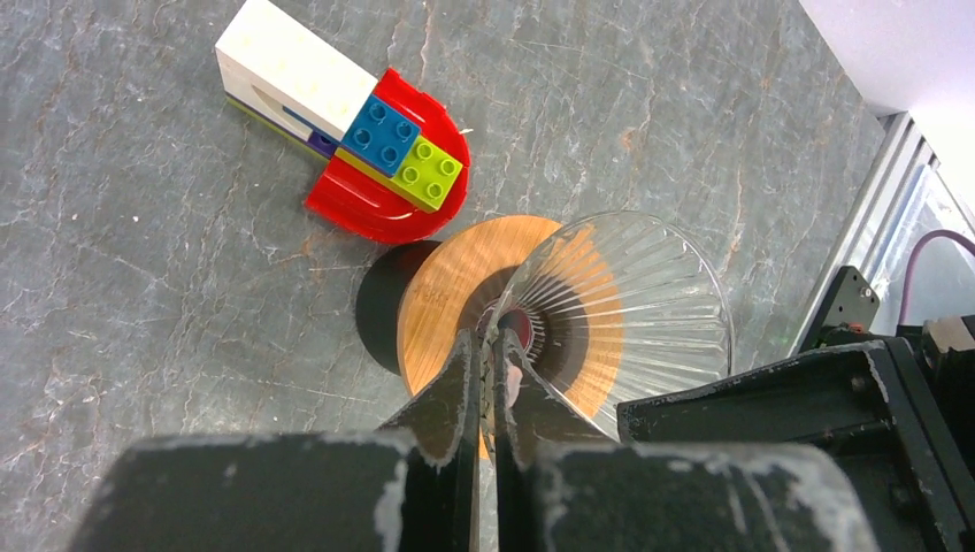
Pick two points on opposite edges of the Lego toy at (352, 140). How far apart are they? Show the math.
True span: about 14.5 cm
Edges: (219, 66), (463, 201)
Span in pixels = sqrt((463 - 219)^2 + (201 - 66)^2) = 279 px
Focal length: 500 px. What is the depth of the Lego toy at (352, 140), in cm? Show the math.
Depth = focal length * true span / span in pixels = 500 * 14.5 / 279 = 26.0 cm
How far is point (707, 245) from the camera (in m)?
0.441
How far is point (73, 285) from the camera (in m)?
0.254
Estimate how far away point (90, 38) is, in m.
0.255
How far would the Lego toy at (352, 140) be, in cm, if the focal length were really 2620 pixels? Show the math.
Depth = focal length * true span / span in pixels = 2620 * 14.5 / 279 = 136.2 cm
